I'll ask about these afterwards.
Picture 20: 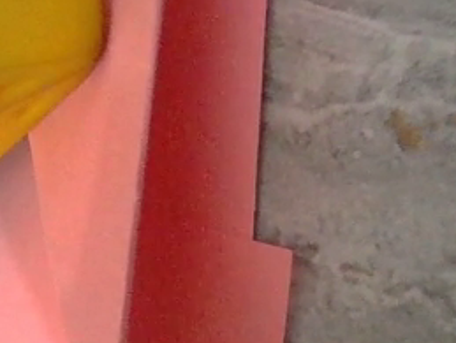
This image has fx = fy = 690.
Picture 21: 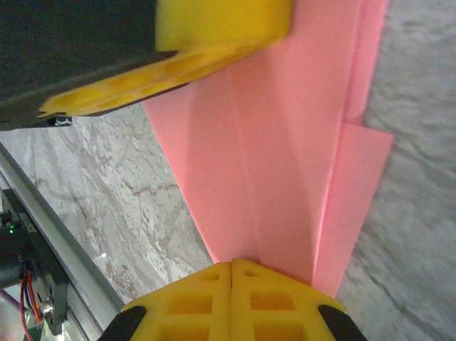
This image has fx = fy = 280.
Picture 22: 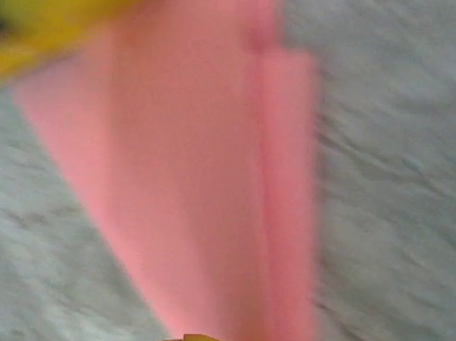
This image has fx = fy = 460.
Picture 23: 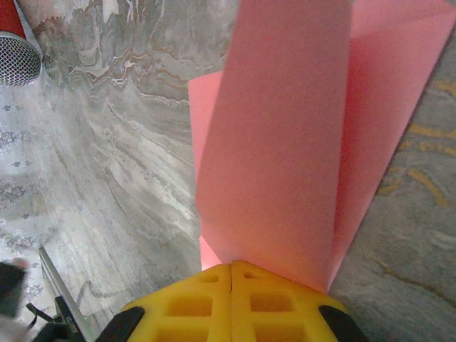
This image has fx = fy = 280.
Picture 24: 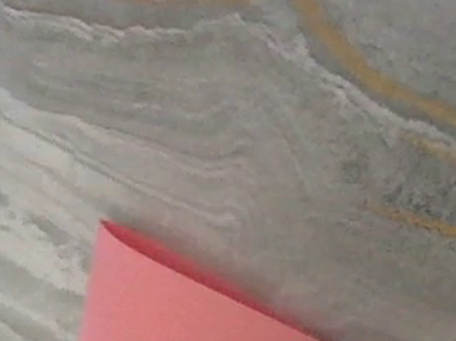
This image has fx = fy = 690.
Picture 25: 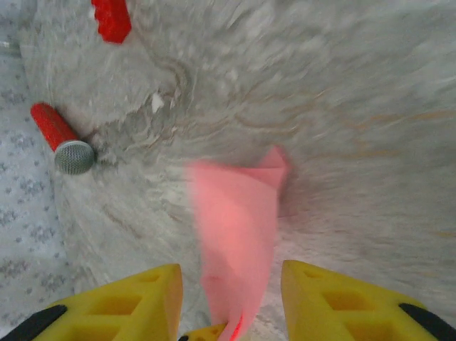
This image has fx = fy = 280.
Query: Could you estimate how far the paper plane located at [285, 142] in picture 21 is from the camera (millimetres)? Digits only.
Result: 77
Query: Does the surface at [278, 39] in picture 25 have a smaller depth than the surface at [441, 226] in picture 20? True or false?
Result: False
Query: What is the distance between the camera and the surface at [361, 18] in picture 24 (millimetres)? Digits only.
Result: 85
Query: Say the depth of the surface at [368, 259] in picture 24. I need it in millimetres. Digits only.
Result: 85
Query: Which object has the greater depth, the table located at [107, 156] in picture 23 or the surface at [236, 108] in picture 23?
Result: table located at [107, 156] in picture 23
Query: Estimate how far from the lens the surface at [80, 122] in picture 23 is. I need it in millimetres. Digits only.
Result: 217
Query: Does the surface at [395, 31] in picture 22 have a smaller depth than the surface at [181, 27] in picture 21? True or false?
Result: False
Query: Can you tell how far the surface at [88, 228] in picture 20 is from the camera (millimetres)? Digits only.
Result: 104
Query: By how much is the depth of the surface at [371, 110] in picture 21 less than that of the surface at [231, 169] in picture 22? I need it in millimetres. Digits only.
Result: 34
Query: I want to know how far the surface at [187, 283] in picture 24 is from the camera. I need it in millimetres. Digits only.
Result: 102
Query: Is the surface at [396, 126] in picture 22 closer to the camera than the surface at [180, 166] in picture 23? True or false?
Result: True
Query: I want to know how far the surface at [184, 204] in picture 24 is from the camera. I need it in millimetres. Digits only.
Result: 104
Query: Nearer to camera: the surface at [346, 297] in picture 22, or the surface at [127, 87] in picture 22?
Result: surface at [346, 297] in picture 22
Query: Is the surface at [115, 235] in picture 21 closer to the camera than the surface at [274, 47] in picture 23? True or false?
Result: False
